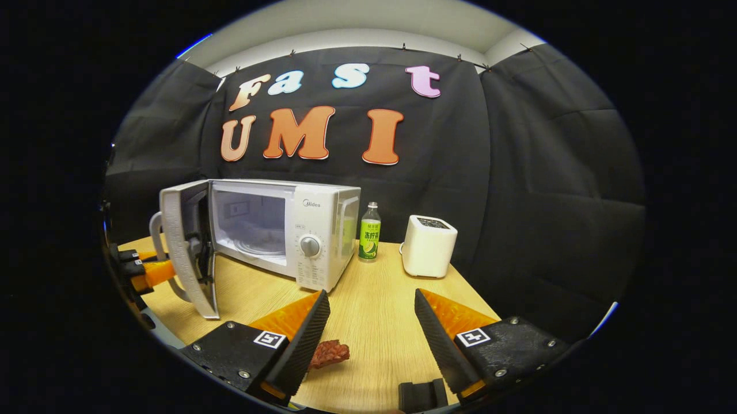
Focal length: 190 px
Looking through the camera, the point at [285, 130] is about 0.72 metres away.
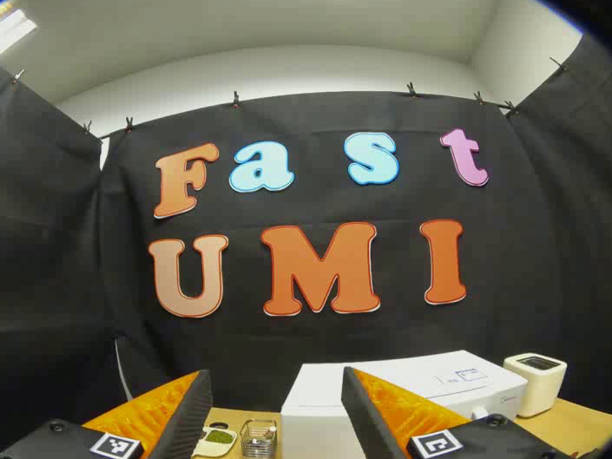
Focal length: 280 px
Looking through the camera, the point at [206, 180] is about 0.95 metres away.
